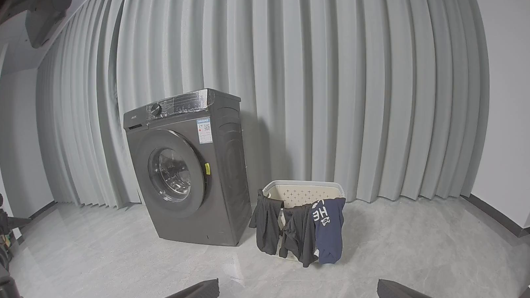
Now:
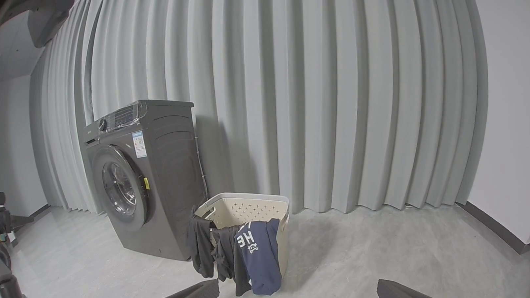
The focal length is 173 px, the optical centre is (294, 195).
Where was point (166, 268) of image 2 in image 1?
[214, 253]
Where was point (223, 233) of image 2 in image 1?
[296, 211]
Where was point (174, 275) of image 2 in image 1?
[223, 260]
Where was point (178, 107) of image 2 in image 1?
[231, 100]
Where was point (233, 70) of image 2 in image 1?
[275, 70]
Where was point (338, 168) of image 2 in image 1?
[364, 162]
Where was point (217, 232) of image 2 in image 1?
[288, 211]
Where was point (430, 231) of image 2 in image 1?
[442, 217]
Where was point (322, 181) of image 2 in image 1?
[351, 174]
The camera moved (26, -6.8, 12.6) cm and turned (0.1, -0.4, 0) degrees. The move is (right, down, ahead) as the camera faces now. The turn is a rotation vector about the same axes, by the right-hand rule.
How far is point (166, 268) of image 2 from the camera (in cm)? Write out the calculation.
In image 1: (214, 253)
Lens distortion: too large to triangulate
Estimated depth ≈ 77.2 cm
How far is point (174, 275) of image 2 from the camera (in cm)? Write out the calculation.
In image 1: (223, 260)
Lens distortion: too large to triangulate
Estimated depth ≈ 73.7 cm
